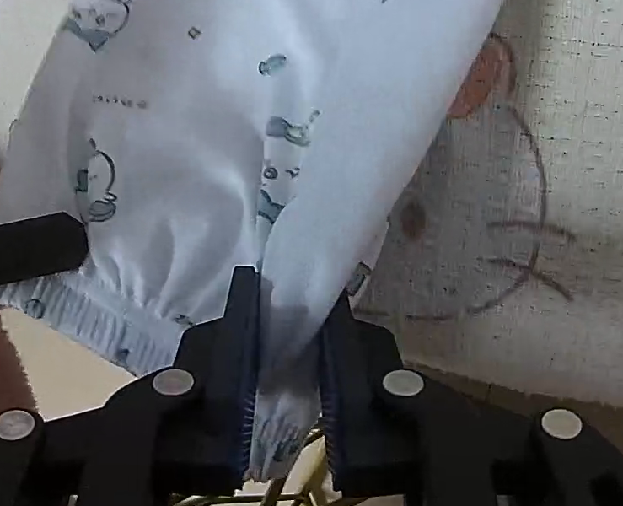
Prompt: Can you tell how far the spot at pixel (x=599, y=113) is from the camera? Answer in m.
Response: 0.131 meters

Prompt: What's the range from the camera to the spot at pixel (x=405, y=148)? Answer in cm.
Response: 11.4 centimeters

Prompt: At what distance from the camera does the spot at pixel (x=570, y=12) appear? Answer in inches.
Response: 5.2 inches

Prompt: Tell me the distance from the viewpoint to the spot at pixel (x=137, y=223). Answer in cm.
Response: 15.8 centimeters

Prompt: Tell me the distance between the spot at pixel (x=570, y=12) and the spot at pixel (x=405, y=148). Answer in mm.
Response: 79 millimeters

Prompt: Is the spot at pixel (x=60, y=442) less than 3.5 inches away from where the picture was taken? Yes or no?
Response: yes

